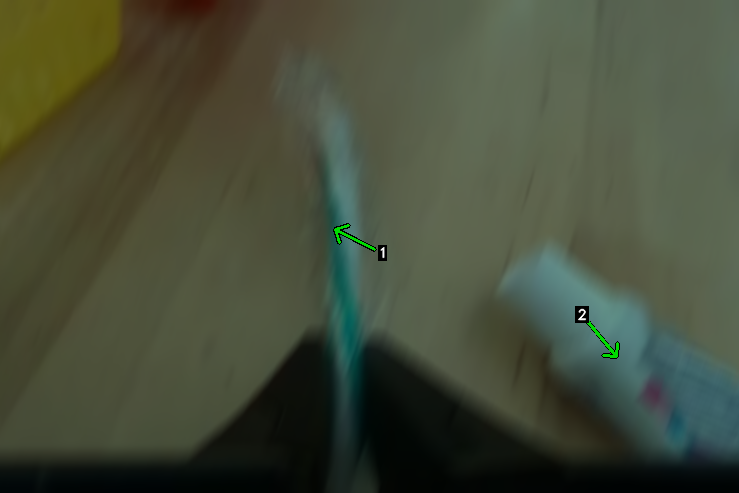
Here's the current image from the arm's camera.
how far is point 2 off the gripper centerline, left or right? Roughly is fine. Right by 0.05 m
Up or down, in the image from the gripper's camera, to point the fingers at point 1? Up
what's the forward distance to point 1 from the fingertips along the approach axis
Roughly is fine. Roughly 0.02 m
